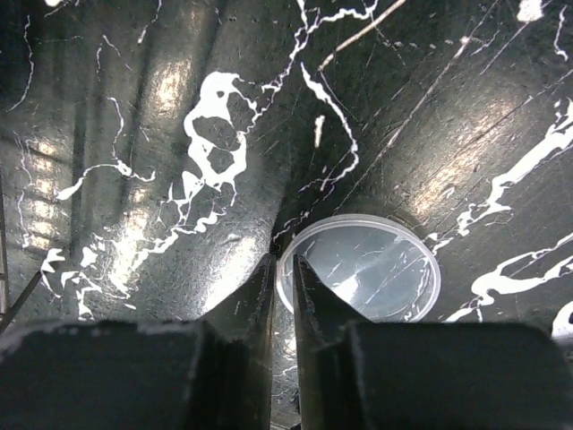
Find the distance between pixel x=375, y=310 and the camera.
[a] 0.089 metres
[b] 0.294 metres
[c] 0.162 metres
[c] 0.162 metres
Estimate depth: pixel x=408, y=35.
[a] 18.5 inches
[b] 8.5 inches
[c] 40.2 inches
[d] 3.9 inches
[d] 3.9 inches
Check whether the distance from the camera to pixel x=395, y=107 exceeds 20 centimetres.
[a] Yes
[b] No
[b] No
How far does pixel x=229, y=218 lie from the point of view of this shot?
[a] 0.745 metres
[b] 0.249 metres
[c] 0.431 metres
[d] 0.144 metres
[d] 0.144 metres
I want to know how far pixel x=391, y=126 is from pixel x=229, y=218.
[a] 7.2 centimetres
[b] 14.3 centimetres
[a] 7.2 centimetres
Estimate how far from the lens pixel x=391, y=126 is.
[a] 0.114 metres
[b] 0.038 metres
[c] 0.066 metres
[a] 0.114 metres
